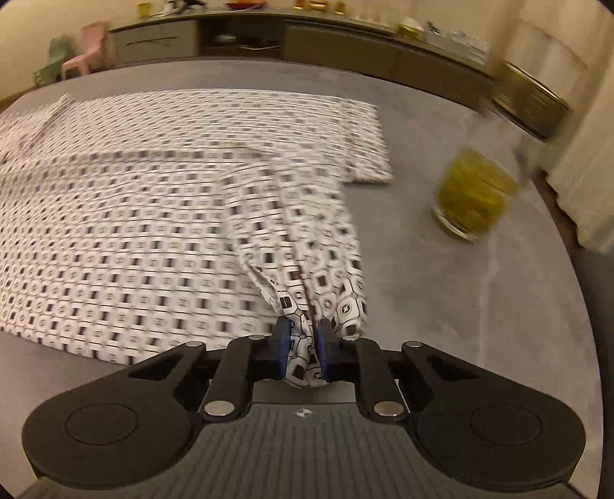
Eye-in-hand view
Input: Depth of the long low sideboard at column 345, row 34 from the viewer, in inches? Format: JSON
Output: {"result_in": 42.1}
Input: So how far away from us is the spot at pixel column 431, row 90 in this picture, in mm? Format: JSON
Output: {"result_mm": 1207}
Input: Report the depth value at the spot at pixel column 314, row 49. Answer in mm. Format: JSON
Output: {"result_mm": 1149}
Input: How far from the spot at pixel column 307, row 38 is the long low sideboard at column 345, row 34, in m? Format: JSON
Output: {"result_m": 0.187}
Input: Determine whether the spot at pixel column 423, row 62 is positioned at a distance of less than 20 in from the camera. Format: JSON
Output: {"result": false}
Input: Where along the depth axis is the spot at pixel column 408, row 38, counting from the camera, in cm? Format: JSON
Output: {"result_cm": 115.5}
